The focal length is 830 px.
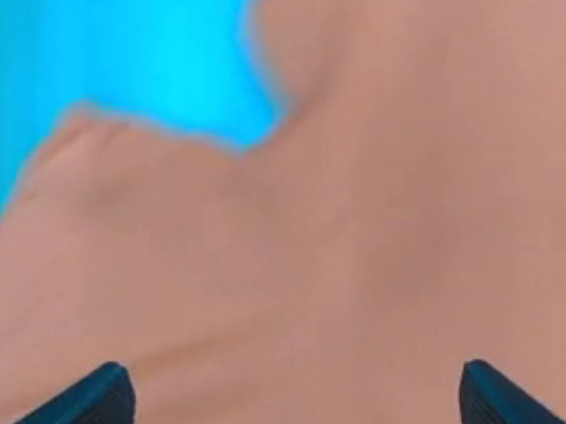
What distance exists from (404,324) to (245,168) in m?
0.08

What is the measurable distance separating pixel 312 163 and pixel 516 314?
0.280 feet

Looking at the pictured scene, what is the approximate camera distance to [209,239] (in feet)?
0.94

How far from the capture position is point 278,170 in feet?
0.94

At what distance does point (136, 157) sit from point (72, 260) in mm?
43

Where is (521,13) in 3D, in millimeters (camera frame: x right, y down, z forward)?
(80, -67, 280)

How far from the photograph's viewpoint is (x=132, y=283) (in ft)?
0.95

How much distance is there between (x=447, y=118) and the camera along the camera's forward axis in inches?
11.01

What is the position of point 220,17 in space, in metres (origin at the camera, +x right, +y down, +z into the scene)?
(-0.022, -0.067, 0.296)

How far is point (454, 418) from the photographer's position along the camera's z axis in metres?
0.27

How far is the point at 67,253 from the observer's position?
29.4cm

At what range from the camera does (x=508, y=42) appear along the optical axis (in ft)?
0.92

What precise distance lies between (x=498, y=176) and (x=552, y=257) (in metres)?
0.03

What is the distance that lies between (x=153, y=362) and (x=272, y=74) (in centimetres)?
10.8

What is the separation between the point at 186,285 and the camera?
0.29 m

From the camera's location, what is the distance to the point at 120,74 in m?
0.30

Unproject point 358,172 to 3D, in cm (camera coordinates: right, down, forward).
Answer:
(2.6, -1.3, 28.2)

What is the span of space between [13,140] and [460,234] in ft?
0.53
